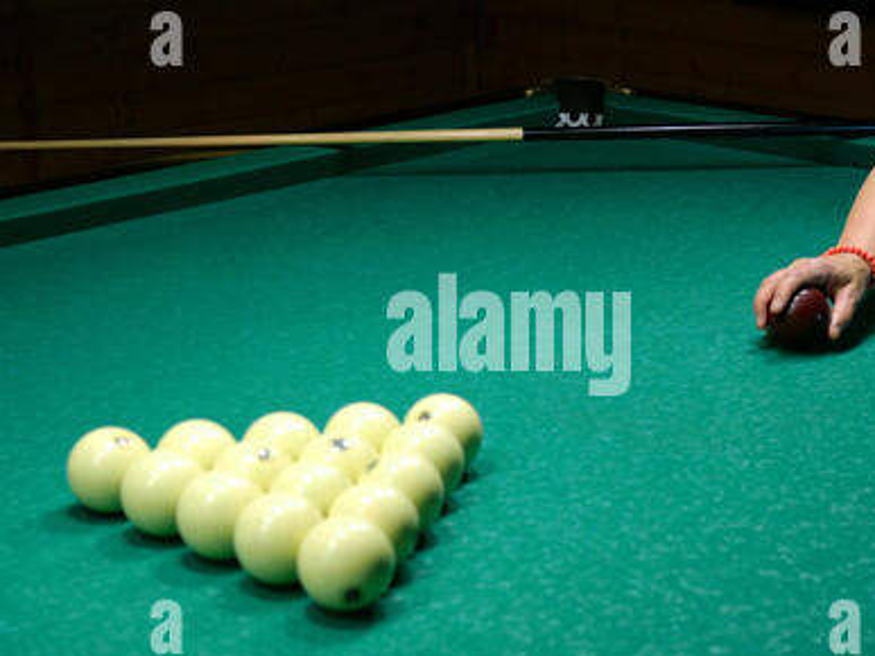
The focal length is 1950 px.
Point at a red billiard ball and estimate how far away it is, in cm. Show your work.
Pixel: (801, 320)
Edges: (776, 342), (826, 297)
Span in pixels = sqrt((826 - 776)**2 + (342 - 297)**2) = 67 px
Real span ~ 6.7 cm
Depth = focal length * real span / span in pixels = 1950 * 6.7 / 67 = 195.0 cm
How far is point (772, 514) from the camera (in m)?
1.627
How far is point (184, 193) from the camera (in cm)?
247.6
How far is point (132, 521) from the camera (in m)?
1.627
